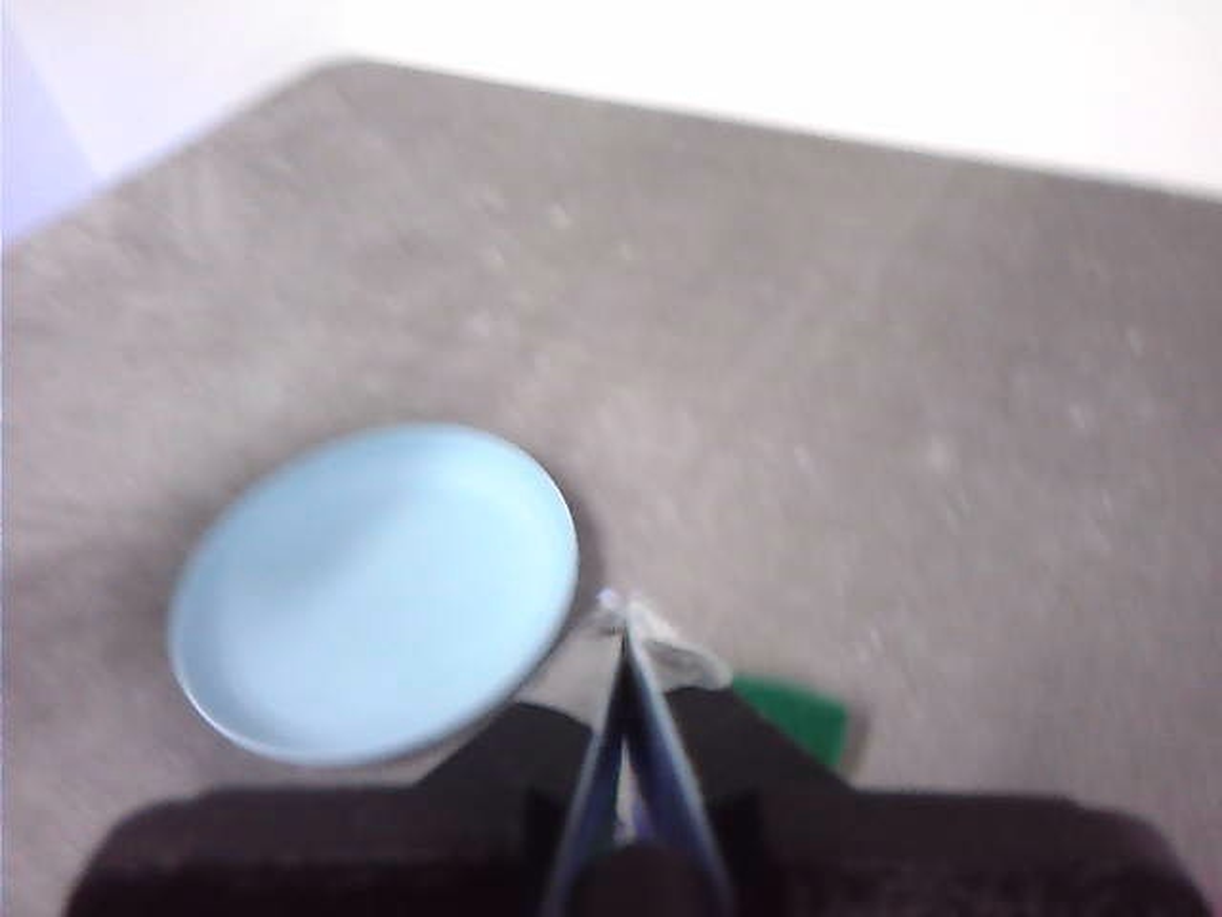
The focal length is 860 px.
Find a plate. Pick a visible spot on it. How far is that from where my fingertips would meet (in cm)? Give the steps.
Where the fingertips would meet: at (625, 622), depth ≈ 13.4 cm
Plate: at (379, 591), depth ≈ 45.7 cm
Ahead = object depth - fingertip depth = 45.7 - 13.4 = 32.3 cm
Right of the fingertips ≈ -13.1 cm
Down from the fingertips ≈ 4.6 cm
Distance = √(ahead² + right² + down²) = √(32.3² + (-13.1)² + 4.6²) = 35.2 cm
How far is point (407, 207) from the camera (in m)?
0.732
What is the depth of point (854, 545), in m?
0.450
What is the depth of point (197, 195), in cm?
78.4
